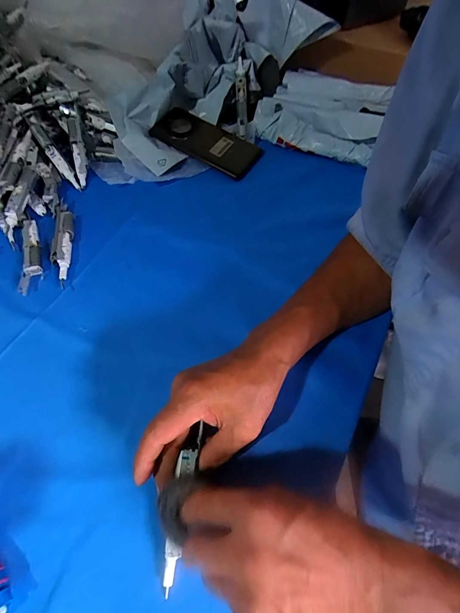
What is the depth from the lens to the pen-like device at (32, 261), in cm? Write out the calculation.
Opposite edges: (29, 218), (24, 295)
Physical size parallel to the image plane ≈ 10.0 cm
Size in the image = √((29 − 24)² + (295 − 218)²) = 77 px
Focal length ≈ 330 px
Distance = focal length × physical size ÷ size in the image = 330 × 10.0 ÷ 77 = 42.9 cm
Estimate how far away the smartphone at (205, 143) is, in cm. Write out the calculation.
Opposite edges: (159, 119), (253, 166)
Physical size parallel to the image plane ≈ 16.4 cm
Size in the image = √((253 − 159)² + (166 − 119)²) = 105 px
Distance = focal length × physical size ÷ size in the image = 330 × 16.4 ÷ 105 = 51.5 cm
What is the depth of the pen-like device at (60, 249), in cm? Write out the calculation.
Opposite edges: (66, 206), (58, 278)
Physical size parallel to the image plane ≈ 9.6 cm
Size in the image = √((66 − 58)² + (278 − 206)²) = 72 px
Distance = focal length × physical size ÷ size in the image = 330 × 9.6 ÷ 72 = 44.0 cm
